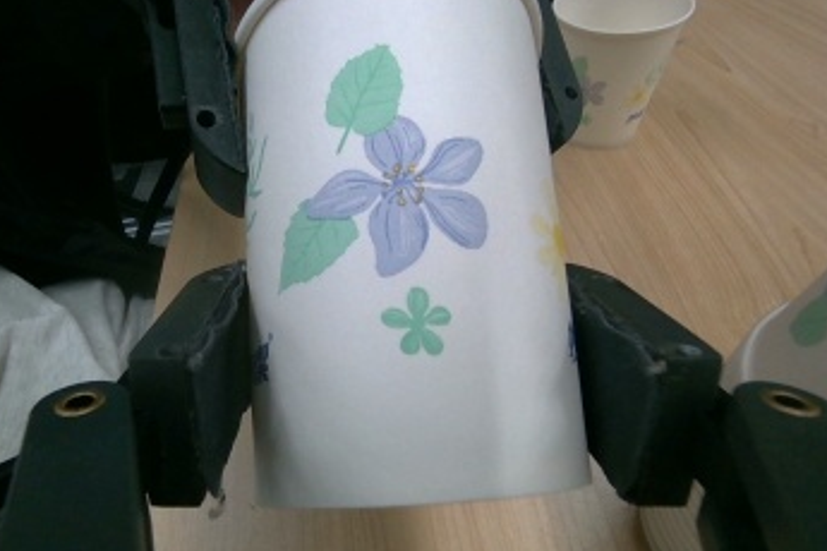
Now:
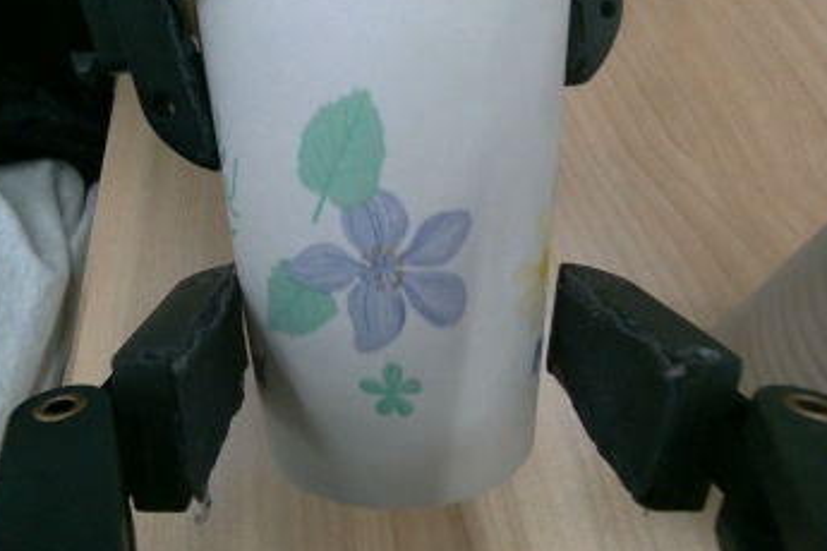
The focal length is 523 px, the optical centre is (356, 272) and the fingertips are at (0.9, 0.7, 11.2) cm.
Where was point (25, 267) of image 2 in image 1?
[89, 372]
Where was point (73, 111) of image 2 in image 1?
[122, 239]
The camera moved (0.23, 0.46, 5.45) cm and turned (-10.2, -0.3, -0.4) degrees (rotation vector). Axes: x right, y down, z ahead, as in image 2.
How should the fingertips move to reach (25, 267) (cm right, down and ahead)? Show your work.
Same point in image 1: (89, 372)
Lens distortion: small
Corrected for the turn = (89, 372) rotated by (10.2, 0.3, 0.4) degrees = (97, 276)
Shift in x = 97 - 25 = 72 px
Pixels from centre = 97 - 356 = -259 px
Depth = (focal length * move right - pixels from centre * move ahead) / shift = (523 * 0.23 - (-259) * 5.45) / 72 = (120.29 - (-1411.55)) / 72 = 1531.84 / 72 = 21.3 cm
Right of the camera = (x - centre x) * depth / focal length = (25 - 356) * 21.3 / 523 = -13.5 cm
Down from the camera = (y - centre y) * depth / focal length = (267 - 272) * 21.3 / 523 = -0.2 cm
Offset = (right, down, depth) - fingertips = (-13.5, -0.2, 21.3) - (0.9, 0.7, 11.2) = (-14.4, -0.9, 10.1) cm
If I closed now, would that point be between the fingertips? no
